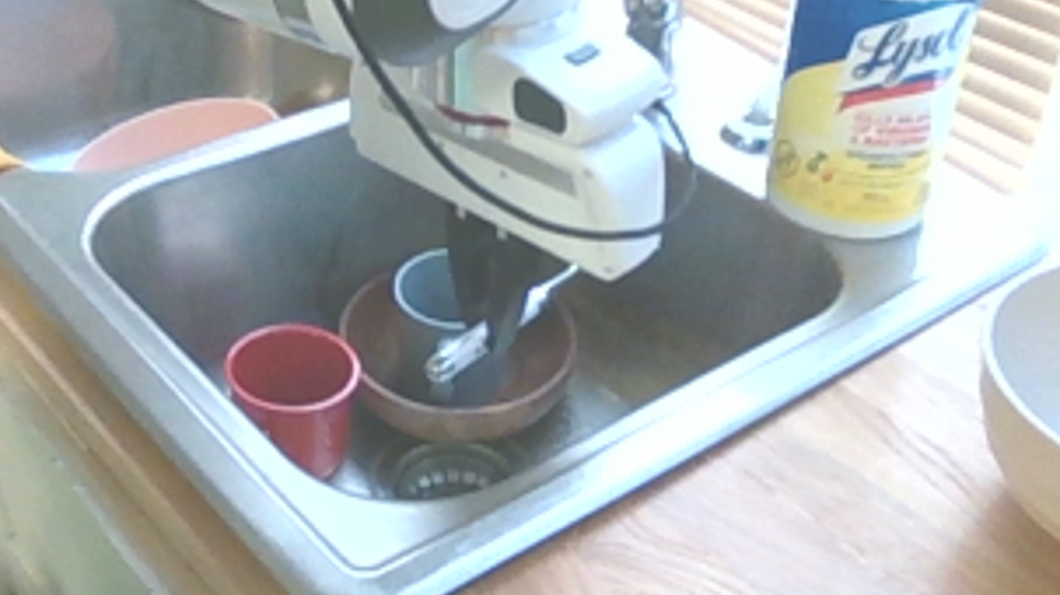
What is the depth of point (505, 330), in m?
0.804
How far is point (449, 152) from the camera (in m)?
0.733
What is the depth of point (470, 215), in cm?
75.6
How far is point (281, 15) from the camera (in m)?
0.585
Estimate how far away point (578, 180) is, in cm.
66.4
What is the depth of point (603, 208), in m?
0.659
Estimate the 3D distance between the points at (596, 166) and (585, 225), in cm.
4.0
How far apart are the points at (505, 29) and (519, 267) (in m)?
0.163
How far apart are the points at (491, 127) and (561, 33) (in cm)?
6.0
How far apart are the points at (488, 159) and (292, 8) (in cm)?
17.0
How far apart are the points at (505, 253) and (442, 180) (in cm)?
5.2
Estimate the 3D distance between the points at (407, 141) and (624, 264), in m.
0.148
